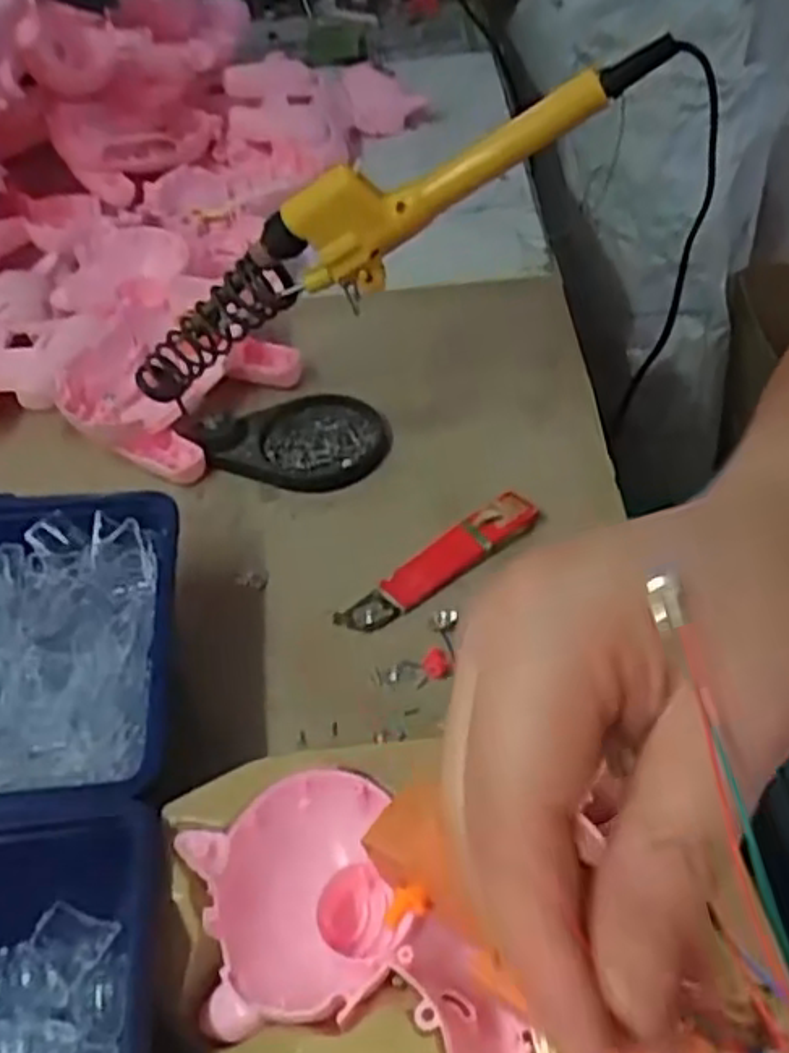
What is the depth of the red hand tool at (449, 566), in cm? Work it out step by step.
Edge pixels: (343, 626), (531, 501)
Actual span parallel to the image plane ≈ 10.2 cm
Span in the image = √((531 - 343)² + (626 - 501)²) = 226 px
Focal length ≈ 930 px
Distance = focal length × actual span / span in the image = 930 × 10.2 / 226 = 42.0 cm
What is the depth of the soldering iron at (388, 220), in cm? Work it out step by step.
Edge pixels: (177, 403), (669, 34)
Actual span parallel to the image plane ≈ 26.5 cm
Span in the image = √((669 - 177)² + (403 - 34)²) = 615 px
Distance = focal length × actual span / span in the image = 930 × 26.5 / 615 = 40.1 cm
